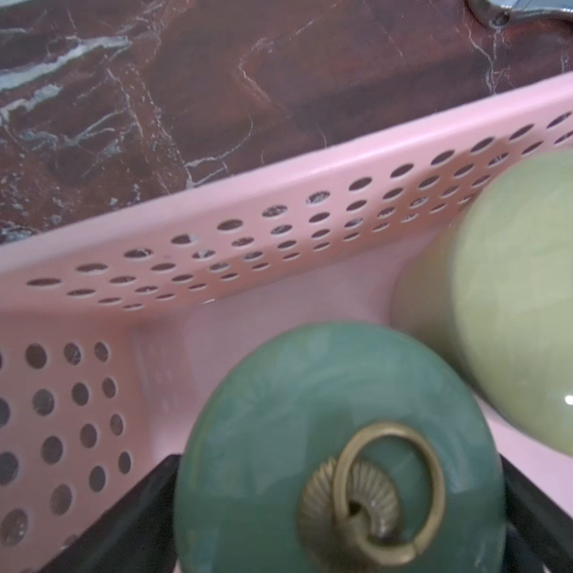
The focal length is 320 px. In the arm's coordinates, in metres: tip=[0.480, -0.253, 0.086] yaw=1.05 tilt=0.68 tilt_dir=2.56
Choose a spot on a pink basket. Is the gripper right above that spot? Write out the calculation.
Pink basket: pixel (137, 299)
Going straight down, the gripper lands at: (332, 466)
Gap right in the image ≈ -0.081 m
Gap up in the image ≈ 0.053 m
Image right, in the arm's axes = (cos(yaw), sin(yaw)) = (cos(1.05), sin(1.05)) = (0.498, 0.867)
Image up, in the arm's axes = (-sin(yaw), cos(yaw)) = (-0.867, 0.498)
Move = gap right × image right + gap up × image up = -0.081 × (0.498, 0.867) + 0.053 × (-0.867, 0.498) = (-0.086, -0.044) m
Target = tip + move = (0.480, -0.253) + (-0.086, -0.044) = (0.394, -0.297) m
Distance to move = √((-0.086)² + (-0.044)²) = 0.097 m
Lined up (within 0.02 m)? 0.097 ≥ 0.02, so no
